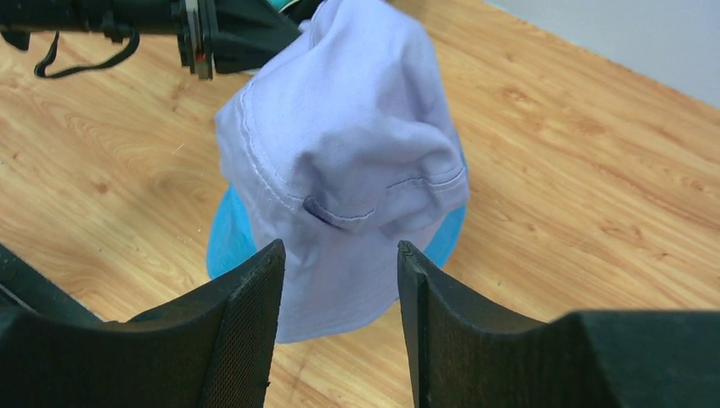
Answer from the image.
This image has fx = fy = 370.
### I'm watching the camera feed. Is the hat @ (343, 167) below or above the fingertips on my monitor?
above

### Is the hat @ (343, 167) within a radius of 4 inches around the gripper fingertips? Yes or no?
yes

